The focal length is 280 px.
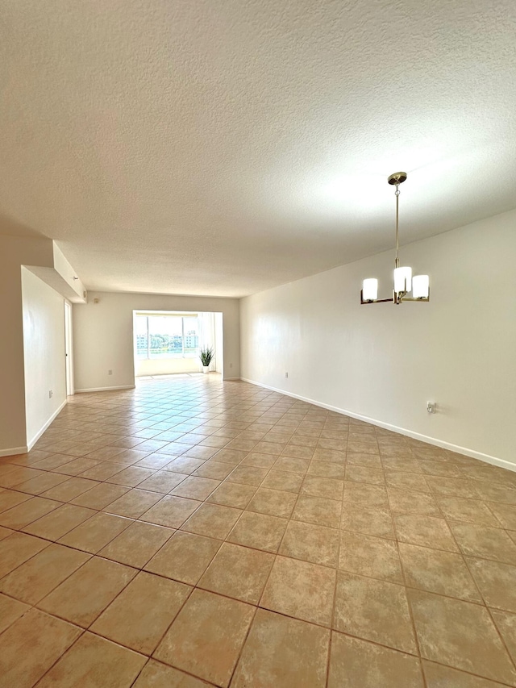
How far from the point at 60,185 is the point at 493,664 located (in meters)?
3.58

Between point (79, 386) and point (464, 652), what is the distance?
7.77 m

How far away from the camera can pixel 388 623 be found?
1317 mm

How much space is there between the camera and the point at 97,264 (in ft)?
14.6

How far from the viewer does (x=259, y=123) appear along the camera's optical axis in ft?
4.94

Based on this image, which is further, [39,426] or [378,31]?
[39,426]

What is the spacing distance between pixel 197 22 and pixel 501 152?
1.93 metres

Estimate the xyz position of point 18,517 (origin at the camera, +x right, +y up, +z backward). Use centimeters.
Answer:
(-179, -129, -212)

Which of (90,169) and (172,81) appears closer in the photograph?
(172,81)

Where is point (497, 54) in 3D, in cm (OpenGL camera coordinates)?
(97, 118, -116)

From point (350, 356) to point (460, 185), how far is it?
280cm

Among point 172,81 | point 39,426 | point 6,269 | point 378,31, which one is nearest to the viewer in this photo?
point 378,31

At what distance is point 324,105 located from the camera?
1.39m

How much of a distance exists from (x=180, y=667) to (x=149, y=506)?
124 cm

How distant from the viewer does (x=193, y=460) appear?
3.09 m

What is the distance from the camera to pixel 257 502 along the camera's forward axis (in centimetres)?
227

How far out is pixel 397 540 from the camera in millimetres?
1859

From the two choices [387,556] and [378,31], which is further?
[387,556]

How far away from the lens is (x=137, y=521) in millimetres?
2064

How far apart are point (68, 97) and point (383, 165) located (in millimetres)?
1815

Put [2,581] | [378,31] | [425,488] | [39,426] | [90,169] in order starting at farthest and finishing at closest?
[39,426], [425,488], [90,169], [2,581], [378,31]

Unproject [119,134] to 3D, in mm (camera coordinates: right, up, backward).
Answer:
(-765, 1159, -1573)

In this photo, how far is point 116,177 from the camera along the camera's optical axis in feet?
6.58
